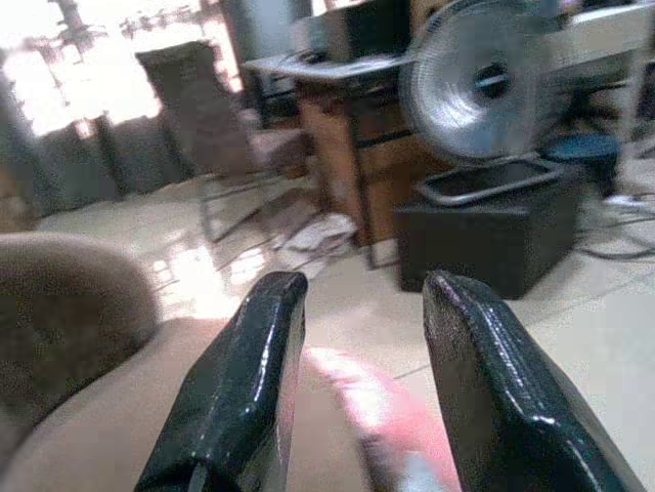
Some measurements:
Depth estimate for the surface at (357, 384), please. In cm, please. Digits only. 66.9
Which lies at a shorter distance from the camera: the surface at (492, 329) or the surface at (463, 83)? surface at (492, 329)
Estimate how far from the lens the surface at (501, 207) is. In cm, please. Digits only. 105.5
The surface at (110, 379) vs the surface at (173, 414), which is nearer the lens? surface at (173, 414)
